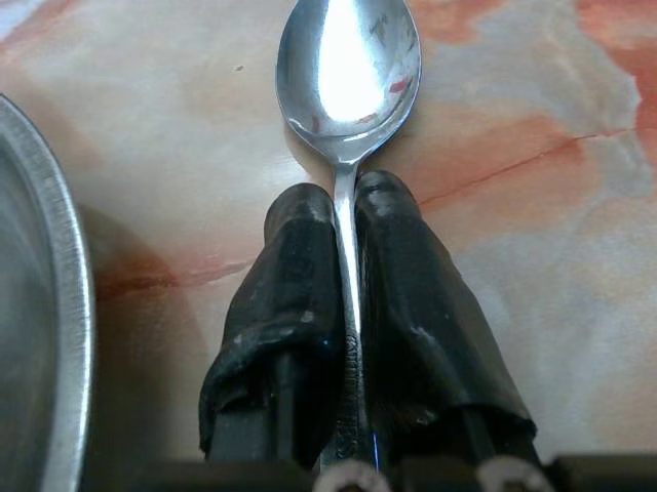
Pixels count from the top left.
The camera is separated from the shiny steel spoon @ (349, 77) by 4.8 inches.
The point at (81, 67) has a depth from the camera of 5.7 inches.
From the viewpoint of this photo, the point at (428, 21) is 5.3 inches away.
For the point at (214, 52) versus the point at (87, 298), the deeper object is the point at (214, 52).
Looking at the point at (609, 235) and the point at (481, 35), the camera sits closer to the point at (609, 235).
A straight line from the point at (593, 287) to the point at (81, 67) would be 6.7 inches long.
